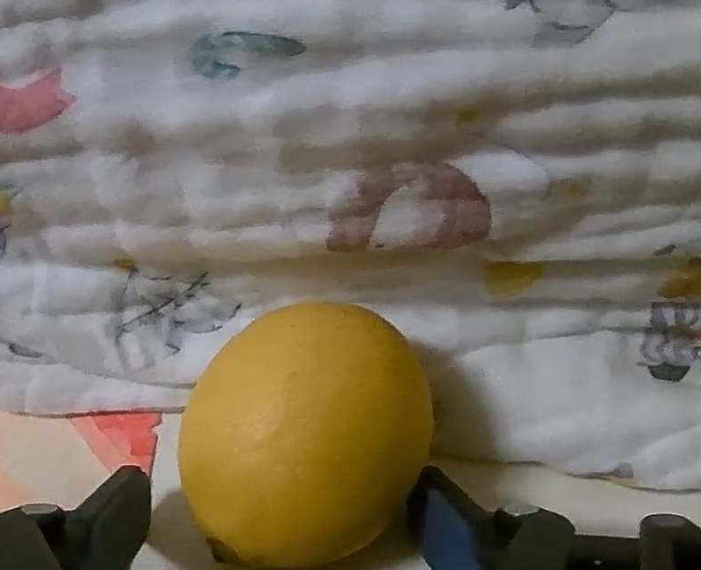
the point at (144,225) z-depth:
157mm.
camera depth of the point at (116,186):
151mm.
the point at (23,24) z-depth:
129mm.
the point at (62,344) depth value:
177mm.
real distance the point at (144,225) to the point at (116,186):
12mm.
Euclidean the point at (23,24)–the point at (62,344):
90mm.
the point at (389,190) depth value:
146mm.
